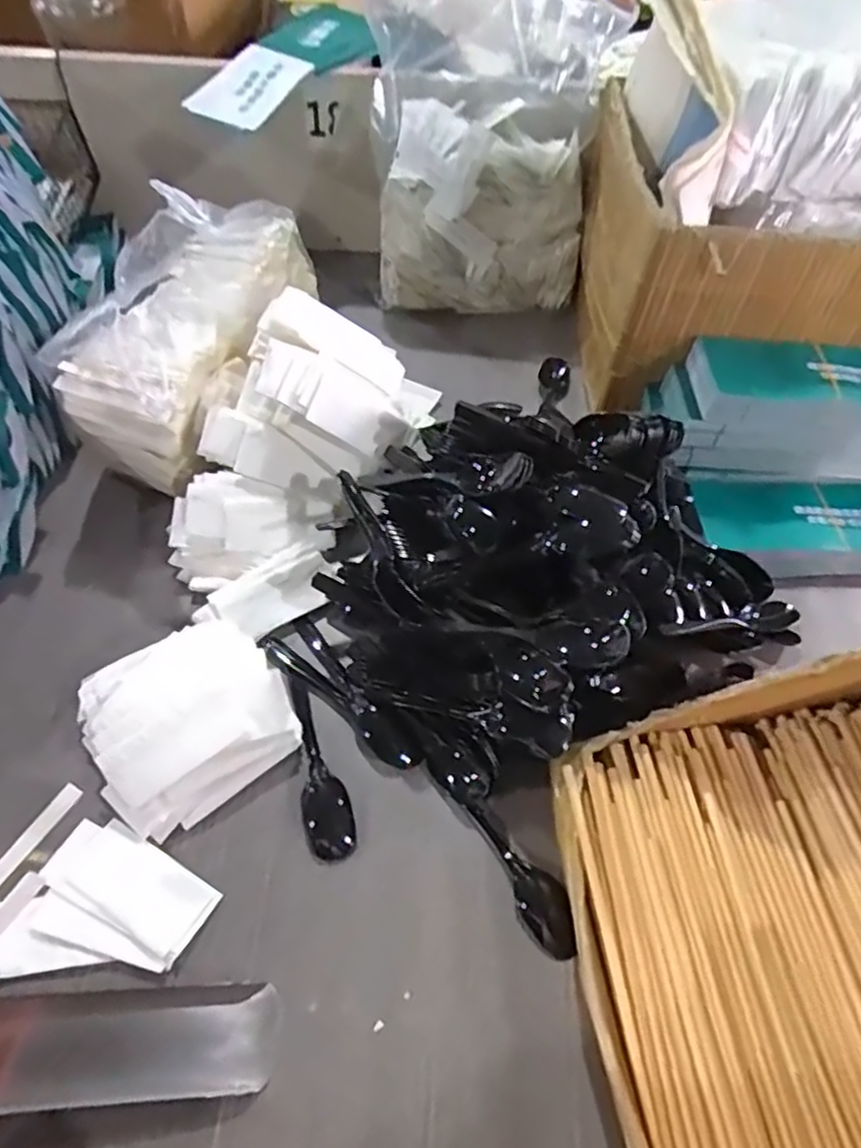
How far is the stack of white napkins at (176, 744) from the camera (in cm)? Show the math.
Edges: (96, 767), (281, 674)
Real size ≈ 15.1 cm
Apparent size = √((281 − 96)² + (767 − 674)²) = 207 px
Focal length ≈ 670 px
Depth = focal length × real size / apparent size = 670 × 15.1 / 207 = 48.9 cm
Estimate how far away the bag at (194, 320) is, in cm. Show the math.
Edges: (284, 206), (111, 465)
Real size ≈ 29.2 cm
Apparent size = √((284 − 111)² + (465 − 206)²) = 311 px
Depth = focal length × real size / apparent size = 670 × 29.2 / 311 = 62.9 cm
